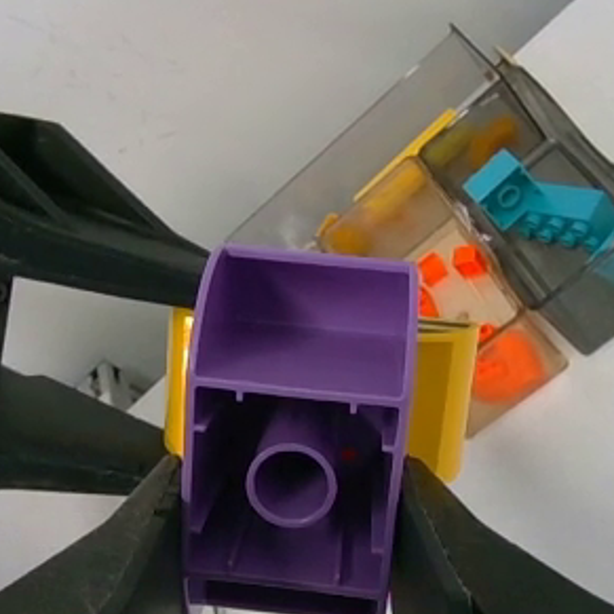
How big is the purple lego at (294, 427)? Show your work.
Physical span ~ 5.6 cm
Edges: (277, 611), (311, 254)
Apparent span = sqrt((311 - 277)**2 + (611 - 254)**2) = 359 px
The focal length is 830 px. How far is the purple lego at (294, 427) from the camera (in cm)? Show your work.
Distance = focal length * physical span / apparent span = 830 * 5.6 / 359 = 12.9 cm
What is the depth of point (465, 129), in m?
0.53
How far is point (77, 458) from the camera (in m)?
0.16
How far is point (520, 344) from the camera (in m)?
0.43
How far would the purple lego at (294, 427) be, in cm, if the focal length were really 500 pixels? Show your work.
Distance = focal length * physical span / apparent span = 500 * 5.6 / 359 = 7.8 cm
